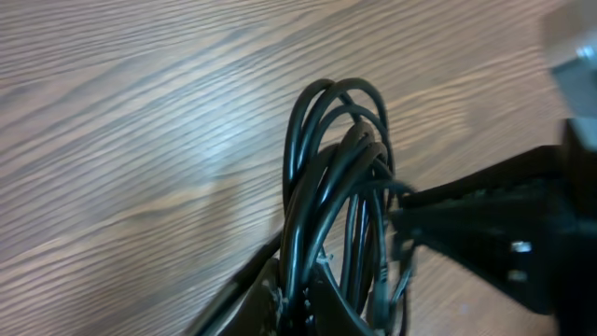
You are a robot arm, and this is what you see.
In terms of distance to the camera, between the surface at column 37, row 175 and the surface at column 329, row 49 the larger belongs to the surface at column 329, row 49.
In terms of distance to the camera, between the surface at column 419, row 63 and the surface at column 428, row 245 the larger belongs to the surface at column 419, row 63.
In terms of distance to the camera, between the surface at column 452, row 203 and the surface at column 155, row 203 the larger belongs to the surface at column 155, row 203.
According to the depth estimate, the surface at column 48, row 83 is 9 inches from the camera.
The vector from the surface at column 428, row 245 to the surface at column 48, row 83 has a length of 12 inches.
